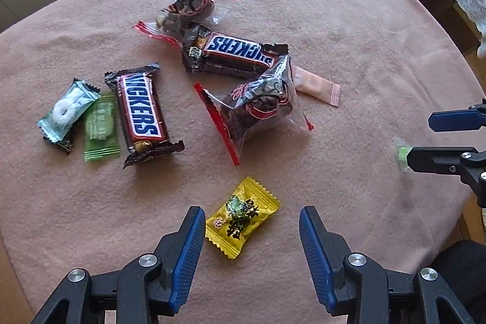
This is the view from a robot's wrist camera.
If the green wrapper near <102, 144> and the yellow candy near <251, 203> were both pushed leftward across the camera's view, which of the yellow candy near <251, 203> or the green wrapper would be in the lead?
The green wrapper
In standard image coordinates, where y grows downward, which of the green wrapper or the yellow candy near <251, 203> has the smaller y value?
The green wrapper
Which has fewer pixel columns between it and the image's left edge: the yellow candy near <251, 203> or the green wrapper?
The green wrapper
